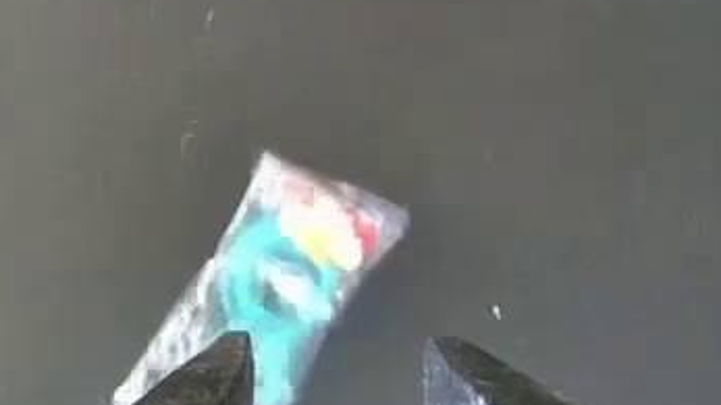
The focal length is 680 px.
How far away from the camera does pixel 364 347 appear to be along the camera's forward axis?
15.6 centimetres

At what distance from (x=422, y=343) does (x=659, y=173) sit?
66 millimetres

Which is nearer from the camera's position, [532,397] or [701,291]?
[532,397]

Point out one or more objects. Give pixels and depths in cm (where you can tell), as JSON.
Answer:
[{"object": "clear greyish-green sweet", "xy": [271, 295]}, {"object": "mat", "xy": [655, 102], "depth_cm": 16.1}]

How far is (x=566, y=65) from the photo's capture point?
0.521ft

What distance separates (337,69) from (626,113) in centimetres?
6.6

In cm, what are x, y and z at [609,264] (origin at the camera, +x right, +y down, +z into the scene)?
(5.7, 1.5, 16.1)

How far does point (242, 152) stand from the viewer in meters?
0.152

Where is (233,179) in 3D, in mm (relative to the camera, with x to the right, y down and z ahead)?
(-29, -5, 152)

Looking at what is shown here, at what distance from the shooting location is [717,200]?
0.163 metres

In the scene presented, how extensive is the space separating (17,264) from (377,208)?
8.4 cm

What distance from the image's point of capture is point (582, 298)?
0.527ft

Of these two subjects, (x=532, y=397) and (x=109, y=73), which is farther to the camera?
(x=109, y=73)

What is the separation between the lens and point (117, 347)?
0.150 m

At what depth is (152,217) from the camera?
0.494 feet

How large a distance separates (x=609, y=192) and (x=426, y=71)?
0.050 meters

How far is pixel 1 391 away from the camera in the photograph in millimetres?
148
